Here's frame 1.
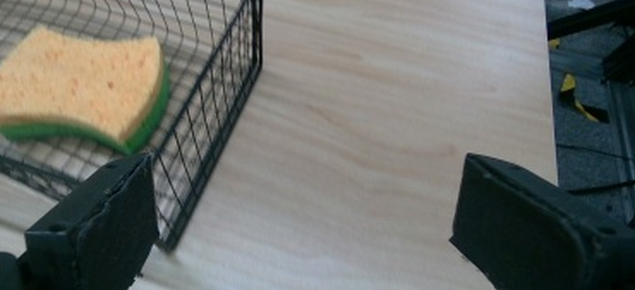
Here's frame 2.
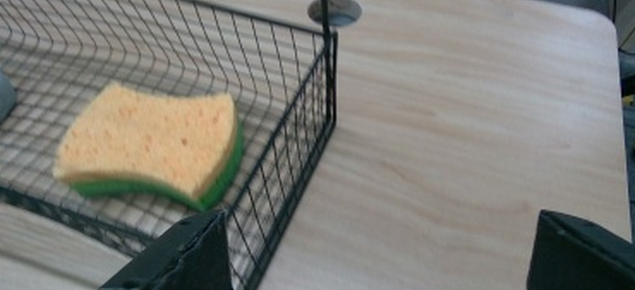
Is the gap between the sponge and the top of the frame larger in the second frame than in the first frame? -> Yes
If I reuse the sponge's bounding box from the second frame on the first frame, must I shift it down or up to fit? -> Up
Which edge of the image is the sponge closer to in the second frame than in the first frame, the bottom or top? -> Bottom
